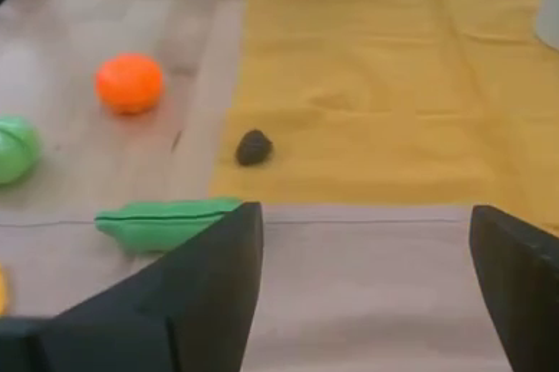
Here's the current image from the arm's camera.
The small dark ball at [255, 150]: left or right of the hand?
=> left
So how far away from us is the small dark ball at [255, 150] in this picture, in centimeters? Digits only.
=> 33.8
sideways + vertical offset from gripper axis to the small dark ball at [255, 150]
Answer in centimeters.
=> left 5.8 and down 5.8
